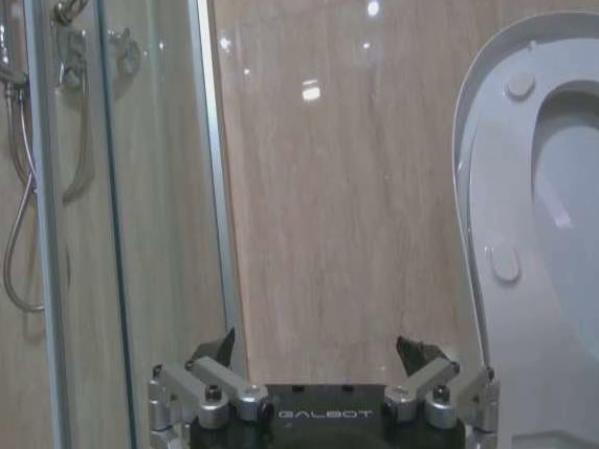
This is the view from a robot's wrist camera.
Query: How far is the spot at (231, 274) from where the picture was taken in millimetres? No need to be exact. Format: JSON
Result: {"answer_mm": 757}
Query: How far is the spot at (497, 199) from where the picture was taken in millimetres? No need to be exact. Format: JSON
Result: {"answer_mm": 439}
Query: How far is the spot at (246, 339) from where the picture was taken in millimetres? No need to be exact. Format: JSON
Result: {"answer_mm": 754}
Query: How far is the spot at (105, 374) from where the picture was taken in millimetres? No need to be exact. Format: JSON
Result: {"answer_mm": 380}
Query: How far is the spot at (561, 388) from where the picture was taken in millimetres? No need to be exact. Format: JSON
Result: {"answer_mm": 365}
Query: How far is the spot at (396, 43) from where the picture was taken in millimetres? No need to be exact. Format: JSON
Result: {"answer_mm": 796}
